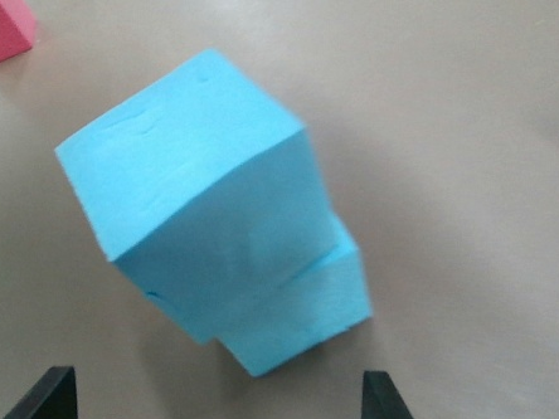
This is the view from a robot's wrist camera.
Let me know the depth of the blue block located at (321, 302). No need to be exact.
19 cm.
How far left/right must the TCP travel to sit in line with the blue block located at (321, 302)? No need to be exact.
4 cm to the right.
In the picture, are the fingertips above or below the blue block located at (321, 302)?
Below.
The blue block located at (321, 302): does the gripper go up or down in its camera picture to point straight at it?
Up.
